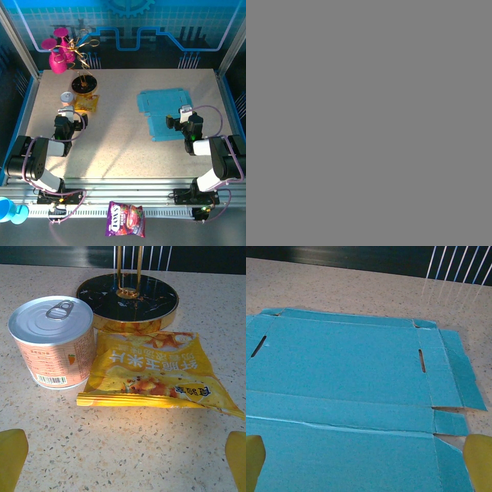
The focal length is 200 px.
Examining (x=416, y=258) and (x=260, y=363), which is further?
(x=416, y=258)

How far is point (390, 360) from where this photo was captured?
0.799ft

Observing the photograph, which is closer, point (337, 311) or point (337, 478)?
point (337, 478)

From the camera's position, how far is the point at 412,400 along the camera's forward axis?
205 millimetres

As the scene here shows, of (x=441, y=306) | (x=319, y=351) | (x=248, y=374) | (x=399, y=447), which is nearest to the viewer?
(x=399, y=447)

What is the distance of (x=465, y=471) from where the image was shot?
162 mm

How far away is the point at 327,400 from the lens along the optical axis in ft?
0.647

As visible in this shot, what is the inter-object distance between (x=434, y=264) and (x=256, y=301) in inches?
13.14

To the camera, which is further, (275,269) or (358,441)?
(275,269)

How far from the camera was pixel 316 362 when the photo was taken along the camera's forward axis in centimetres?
23.1

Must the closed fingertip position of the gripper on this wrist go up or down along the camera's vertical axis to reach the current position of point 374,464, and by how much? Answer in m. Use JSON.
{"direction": "down", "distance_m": 0.041}

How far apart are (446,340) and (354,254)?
0.265 metres

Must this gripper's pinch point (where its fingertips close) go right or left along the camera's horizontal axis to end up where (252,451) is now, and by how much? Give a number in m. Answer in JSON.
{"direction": "left", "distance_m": 0.048}

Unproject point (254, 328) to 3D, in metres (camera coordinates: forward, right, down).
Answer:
(0.266, -0.156, -0.056)

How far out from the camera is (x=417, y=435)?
0.591 feet

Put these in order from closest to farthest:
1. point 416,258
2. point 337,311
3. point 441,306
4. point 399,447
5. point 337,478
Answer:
point 337,478 < point 399,447 < point 337,311 < point 441,306 < point 416,258

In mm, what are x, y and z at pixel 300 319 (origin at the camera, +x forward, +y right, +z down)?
(287, -100, -73)

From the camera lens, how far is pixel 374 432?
179mm

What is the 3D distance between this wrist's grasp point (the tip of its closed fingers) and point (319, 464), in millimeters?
84

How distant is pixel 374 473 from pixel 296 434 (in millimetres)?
73

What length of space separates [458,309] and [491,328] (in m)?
0.060

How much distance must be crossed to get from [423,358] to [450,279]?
0.255 metres

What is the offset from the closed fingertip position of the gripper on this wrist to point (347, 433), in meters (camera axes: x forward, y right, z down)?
(0.083, -0.016, 0.021)

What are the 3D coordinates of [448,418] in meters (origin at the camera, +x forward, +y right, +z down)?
(0.194, 0.076, 0.047)

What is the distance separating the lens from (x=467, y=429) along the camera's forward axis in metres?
0.188

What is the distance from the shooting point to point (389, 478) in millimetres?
154

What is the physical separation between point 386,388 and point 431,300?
21.7 centimetres
